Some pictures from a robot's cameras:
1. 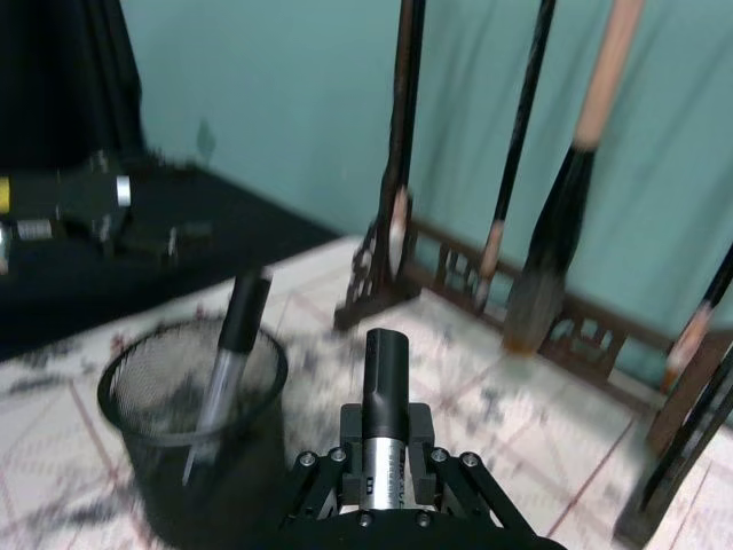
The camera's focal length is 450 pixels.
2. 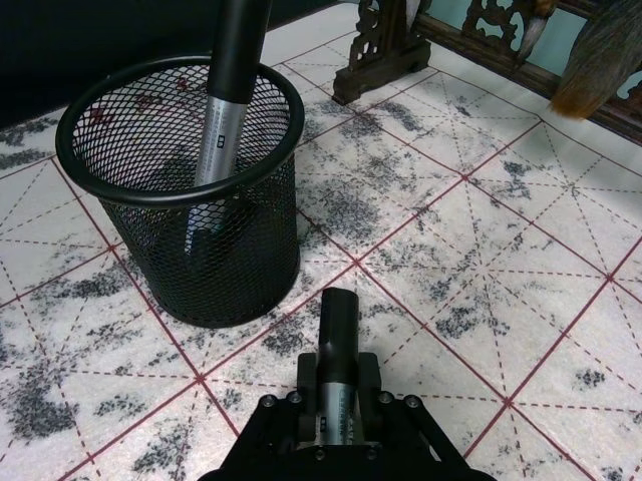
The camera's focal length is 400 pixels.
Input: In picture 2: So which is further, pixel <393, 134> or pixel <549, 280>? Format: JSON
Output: {"result": "pixel <393, 134>"}
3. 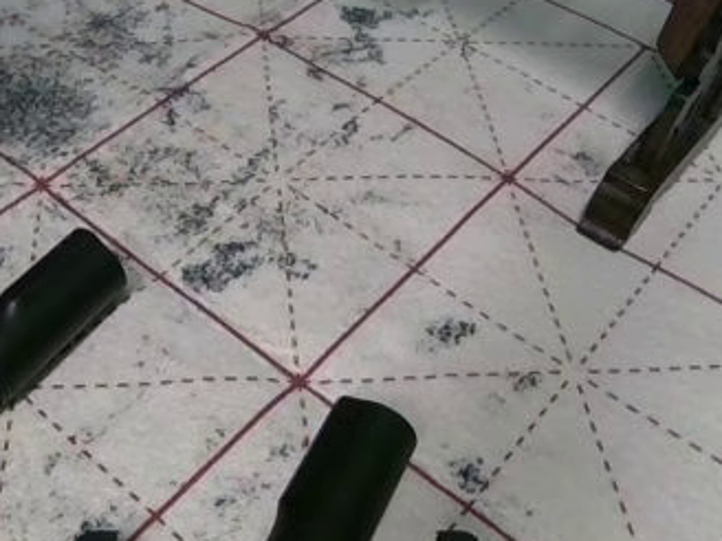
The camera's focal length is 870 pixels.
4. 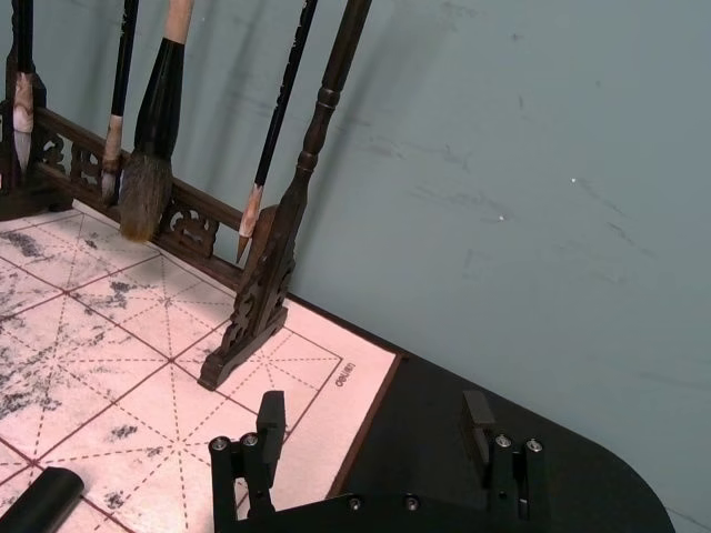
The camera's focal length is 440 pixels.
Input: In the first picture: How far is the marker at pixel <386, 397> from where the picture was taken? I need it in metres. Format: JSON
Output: {"result_m": 0.158}
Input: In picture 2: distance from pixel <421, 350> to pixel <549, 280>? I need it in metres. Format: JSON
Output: {"result_m": 0.086}
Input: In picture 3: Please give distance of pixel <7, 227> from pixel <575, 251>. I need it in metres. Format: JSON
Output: {"result_m": 0.161}
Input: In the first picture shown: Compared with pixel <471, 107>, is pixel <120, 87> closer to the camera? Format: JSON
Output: {"result": false}
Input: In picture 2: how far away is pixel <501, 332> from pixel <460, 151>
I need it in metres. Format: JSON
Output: {"result_m": 0.136}
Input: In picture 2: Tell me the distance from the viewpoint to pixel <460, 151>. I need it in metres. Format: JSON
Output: {"result_m": 0.278}
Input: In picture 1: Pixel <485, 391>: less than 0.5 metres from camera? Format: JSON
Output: {"result": true}
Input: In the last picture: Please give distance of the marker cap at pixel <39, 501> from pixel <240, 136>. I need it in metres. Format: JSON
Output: {"result_m": 0.321}
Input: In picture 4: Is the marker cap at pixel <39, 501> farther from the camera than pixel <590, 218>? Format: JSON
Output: {"result": false}
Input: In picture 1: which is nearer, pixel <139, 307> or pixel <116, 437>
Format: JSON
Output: {"result": "pixel <116, 437>"}
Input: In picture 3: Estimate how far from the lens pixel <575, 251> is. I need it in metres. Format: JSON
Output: {"result_m": 0.258}
